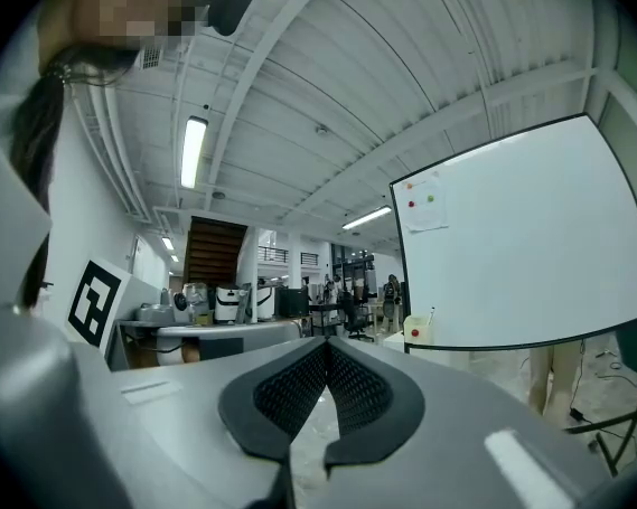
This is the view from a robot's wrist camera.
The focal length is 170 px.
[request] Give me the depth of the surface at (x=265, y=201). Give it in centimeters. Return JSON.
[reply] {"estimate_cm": 284.9}
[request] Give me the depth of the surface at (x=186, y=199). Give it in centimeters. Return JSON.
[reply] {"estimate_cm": 233.0}
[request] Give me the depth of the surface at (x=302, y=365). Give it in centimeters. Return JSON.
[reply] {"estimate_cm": 8.3}
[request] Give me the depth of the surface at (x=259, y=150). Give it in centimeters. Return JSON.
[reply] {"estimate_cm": 177.1}
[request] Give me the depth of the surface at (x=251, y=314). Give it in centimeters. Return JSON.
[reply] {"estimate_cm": 291.5}
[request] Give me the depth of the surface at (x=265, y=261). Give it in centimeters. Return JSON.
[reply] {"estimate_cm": 369.3}
